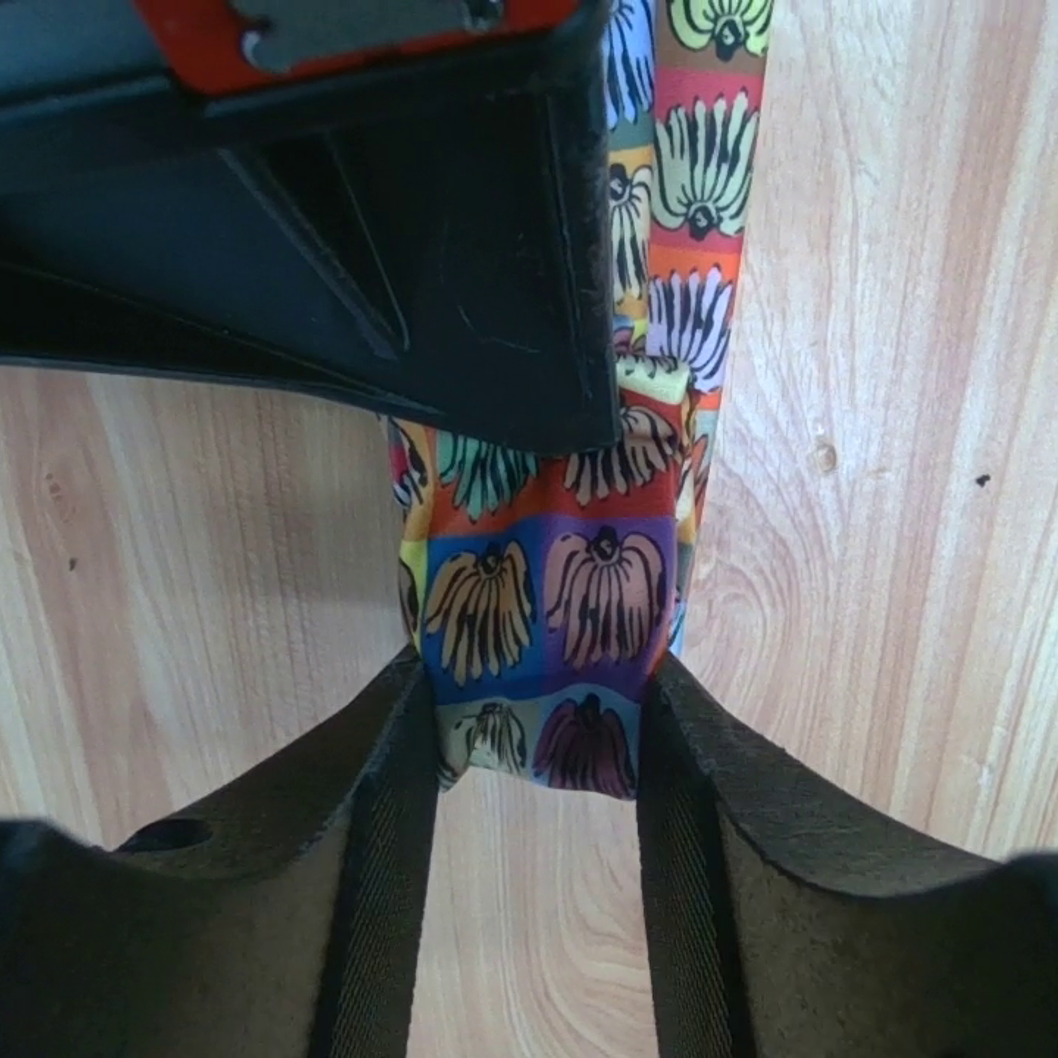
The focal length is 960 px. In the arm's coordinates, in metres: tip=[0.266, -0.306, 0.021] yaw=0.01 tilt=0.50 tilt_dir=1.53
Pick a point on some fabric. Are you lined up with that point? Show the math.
Fabric: at (547, 541)
Where the gripper would land: (538, 659)
Error right in the image ≈ 0.000 m
Error up in the image ≈ 0.027 m
Image right, in the arm's axes = (cos(yaw), sin(yaw)) = (cos(0.01), sin(0.01)) = (1.000, 0.010)
Image up, in the arm's axes = (-sin(yaw), cos(yaw)) = (-0.010, 1.000)
Move = error right * image right + error up * image up = 0.000 * (1.000, 0.010) + 0.027 * (-0.010, 1.000) = (0.000, 0.027) m
Target = tip + move = (0.266, -0.306) + (0.000, 0.027) = (0.266, -0.279) m
Distance to move = sqrt(0.000^2 + 0.027^2) = 0.027 m
Lined up (within 0.02 m)? 0.027 >= 0.02, so no
